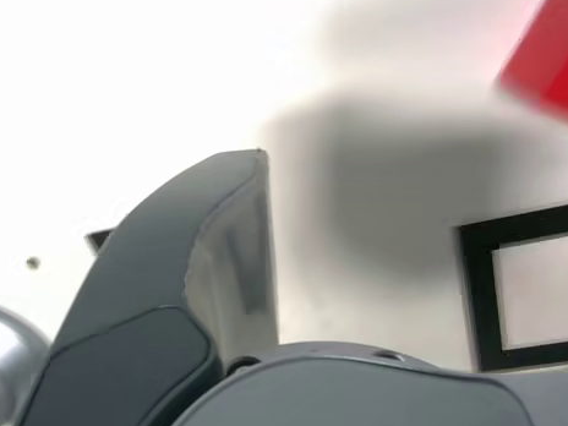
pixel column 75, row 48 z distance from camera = 20.8 cm
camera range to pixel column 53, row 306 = 28.8 cm
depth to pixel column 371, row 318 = 27.4 cm
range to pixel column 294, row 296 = 27.0 cm
